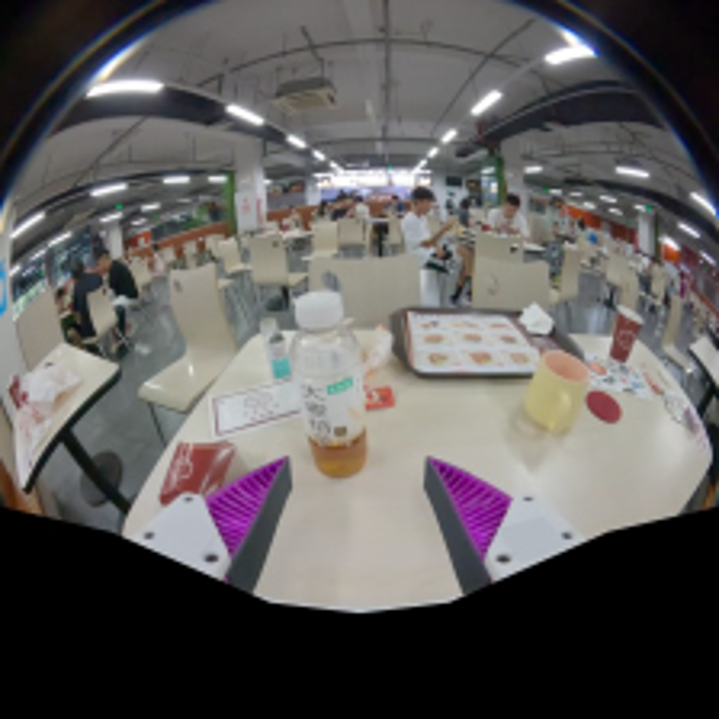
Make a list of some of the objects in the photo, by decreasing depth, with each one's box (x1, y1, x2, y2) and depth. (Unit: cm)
beige chair: [337, 218, 372, 254], 359.4 cm
beige chair: [302, 221, 340, 260], 339.3 cm
beige chair: [250, 234, 308, 311], 202.6 cm
beige chair: [549, 247, 581, 308], 165.6 cm
beige chair: [138, 263, 238, 414], 117.3 cm
beige chair: [308, 254, 420, 327], 84.9 cm
beige chair: [472, 257, 549, 311], 80.9 cm
crumpled white tissue: [520, 305, 555, 334], 60.7 cm
dark serving tray: [388, 305, 584, 379], 54.8 cm
small red packet: [366, 385, 395, 411], 42.4 cm
white paper card: [209, 382, 302, 440], 42.4 cm
yellow cup: [523, 350, 591, 433], 30.6 cm
clear plastic bottle: [289, 292, 366, 478], 23.4 cm

